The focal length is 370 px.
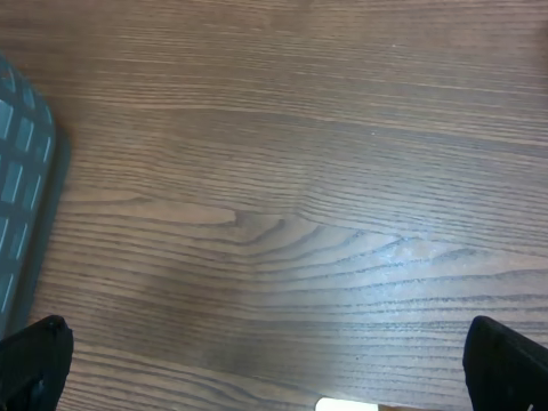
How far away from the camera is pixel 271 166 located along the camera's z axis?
0.312 m

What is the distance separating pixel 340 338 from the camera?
0.278 metres

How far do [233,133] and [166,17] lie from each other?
0.141 meters

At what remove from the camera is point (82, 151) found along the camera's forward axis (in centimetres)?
32.4

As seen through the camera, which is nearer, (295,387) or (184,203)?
(295,387)

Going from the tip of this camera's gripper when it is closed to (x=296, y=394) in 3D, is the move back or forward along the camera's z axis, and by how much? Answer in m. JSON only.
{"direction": "forward", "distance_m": 0.175}

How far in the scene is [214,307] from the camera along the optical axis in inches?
11.31

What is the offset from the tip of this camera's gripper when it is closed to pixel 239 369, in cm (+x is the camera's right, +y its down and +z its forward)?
(-2.2, 8.9, 18.1)

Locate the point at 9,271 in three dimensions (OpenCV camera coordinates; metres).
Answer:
(-0.182, 0.045, 0.248)

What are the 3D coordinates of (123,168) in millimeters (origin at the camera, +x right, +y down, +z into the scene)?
(-131, -32, 318)

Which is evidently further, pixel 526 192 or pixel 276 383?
pixel 526 192

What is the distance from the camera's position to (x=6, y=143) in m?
0.231

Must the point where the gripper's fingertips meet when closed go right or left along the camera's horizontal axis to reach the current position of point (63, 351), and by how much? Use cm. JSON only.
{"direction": "left", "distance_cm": 4.8}

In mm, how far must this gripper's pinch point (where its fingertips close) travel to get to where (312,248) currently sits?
202

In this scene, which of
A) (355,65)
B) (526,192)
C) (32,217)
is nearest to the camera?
(32,217)

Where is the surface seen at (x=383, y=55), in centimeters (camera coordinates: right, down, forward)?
(9.6, -13.3, 33.1)

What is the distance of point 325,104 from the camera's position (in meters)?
0.323

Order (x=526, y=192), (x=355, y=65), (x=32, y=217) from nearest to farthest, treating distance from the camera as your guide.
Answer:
(x=32, y=217), (x=526, y=192), (x=355, y=65)

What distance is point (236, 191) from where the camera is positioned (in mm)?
308

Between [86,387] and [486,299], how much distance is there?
0.311m

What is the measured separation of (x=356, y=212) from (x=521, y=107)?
166 mm

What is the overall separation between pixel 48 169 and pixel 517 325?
37.4 cm

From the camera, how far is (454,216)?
0.968 ft

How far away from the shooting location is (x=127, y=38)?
1.150 ft

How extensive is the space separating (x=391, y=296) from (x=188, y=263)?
15.9 centimetres

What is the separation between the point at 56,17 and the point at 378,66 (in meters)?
0.318

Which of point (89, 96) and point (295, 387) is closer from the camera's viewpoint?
point (295, 387)
